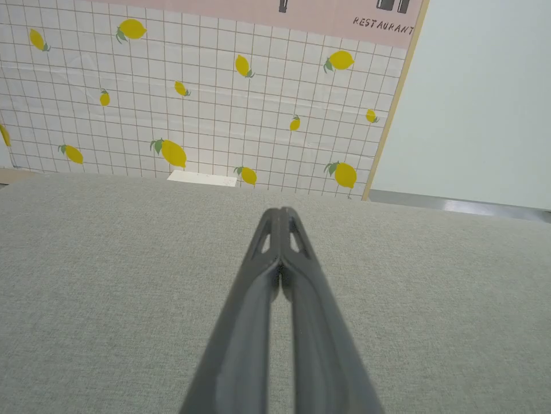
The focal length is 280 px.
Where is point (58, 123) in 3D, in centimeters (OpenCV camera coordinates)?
(-71.5, -27.5, 88.6)

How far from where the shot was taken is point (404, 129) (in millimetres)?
1084

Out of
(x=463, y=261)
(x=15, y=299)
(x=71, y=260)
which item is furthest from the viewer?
(x=463, y=261)

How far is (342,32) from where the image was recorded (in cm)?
77.6

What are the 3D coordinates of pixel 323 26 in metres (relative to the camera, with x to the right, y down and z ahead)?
(0.134, -0.505, 0.768)

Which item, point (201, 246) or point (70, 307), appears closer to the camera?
point (70, 307)

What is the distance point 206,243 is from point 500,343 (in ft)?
0.977

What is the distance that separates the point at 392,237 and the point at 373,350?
0.609 feet

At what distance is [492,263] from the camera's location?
36.2 cm

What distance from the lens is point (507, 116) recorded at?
41.93 inches

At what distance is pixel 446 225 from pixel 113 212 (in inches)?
18.74

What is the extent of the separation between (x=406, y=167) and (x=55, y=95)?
4.215ft

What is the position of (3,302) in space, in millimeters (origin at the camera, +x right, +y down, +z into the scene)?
(-223, 78, 219)

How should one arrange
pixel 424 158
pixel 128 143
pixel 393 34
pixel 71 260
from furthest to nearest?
pixel 424 158 → pixel 128 143 → pixel 393 34 → pixel 71 260

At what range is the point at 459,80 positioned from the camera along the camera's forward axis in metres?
0.992

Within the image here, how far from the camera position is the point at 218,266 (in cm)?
28.9

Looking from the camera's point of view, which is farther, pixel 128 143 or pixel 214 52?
pixel 128 143

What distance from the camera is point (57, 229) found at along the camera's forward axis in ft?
1.012

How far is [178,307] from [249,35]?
0.783 m

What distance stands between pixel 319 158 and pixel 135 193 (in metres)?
0.678

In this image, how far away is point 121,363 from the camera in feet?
0.634

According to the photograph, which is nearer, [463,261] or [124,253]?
[124,253]

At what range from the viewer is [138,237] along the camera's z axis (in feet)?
1.032
